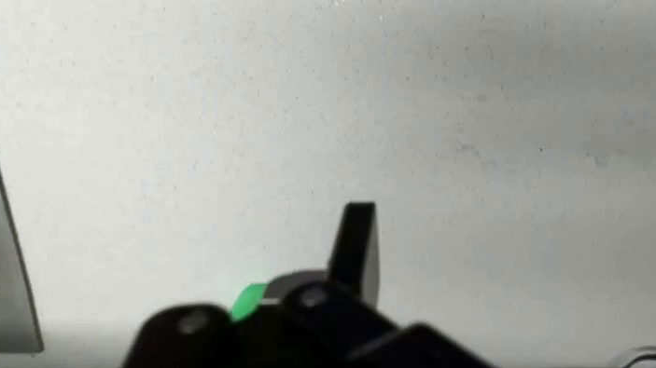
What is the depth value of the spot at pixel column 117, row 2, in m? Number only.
0.716

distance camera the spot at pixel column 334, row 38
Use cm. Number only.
69.8

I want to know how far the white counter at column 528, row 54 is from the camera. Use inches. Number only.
26.5

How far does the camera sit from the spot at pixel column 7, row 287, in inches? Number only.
35.7

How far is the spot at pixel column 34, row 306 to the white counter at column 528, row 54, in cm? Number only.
67.5

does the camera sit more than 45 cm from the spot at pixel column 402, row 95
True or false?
True

